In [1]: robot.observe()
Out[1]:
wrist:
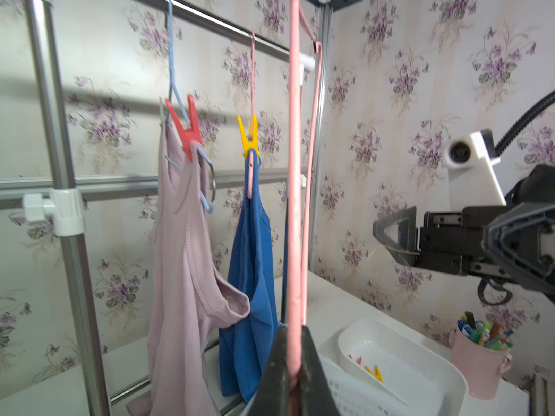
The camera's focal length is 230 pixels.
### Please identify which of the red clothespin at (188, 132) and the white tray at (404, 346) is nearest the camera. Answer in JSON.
{"value": "red clothespin"}

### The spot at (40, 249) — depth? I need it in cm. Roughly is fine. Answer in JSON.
{"value_cm": 51}

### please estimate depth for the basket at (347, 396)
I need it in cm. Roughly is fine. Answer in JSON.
{"value_cm": 40}

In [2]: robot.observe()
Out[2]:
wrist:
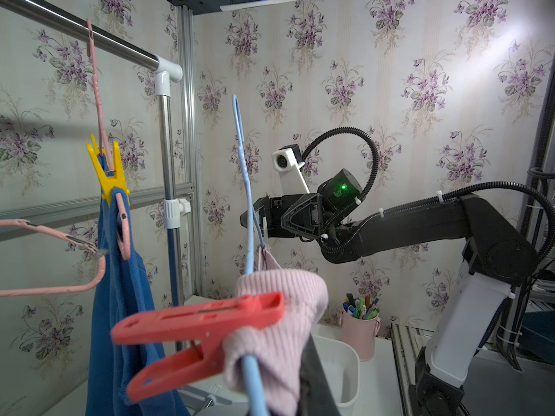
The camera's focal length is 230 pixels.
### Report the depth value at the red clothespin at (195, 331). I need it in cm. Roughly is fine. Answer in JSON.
{"value_cm": 8}

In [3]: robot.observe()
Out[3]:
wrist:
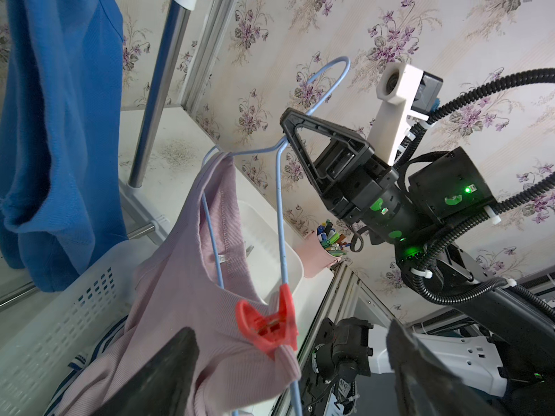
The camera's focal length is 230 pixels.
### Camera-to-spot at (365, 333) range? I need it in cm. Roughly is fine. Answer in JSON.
{"value_cm": 44}

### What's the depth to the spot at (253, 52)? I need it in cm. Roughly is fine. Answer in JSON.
{"value_cm": 67}

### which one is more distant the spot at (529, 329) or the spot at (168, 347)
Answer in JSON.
{"value": "spot at (529, 329)"}

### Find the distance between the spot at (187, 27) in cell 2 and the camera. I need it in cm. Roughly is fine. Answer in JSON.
{"value_cm": 80}

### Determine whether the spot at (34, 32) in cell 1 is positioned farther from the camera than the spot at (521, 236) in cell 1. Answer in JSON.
{"value": true}

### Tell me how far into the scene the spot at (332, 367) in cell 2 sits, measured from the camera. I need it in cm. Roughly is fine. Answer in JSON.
{"value_cm": 59}

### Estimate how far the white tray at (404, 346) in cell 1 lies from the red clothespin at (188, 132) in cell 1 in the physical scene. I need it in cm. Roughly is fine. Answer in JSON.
{"value_cm": 64}

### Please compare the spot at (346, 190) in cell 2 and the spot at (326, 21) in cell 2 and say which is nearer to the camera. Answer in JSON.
{"value": "spot at (346, 190) in cell 2"}

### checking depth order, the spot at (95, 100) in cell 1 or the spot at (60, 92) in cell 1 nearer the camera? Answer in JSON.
{"value": "spot at (60, 92) in cell 1"}

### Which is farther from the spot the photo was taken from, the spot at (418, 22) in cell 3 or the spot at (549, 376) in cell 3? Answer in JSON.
{"value": "spot at (418, 22) in cell 3"}

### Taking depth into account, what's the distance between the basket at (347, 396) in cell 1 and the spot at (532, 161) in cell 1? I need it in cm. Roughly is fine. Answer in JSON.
{"value_cm": 63}

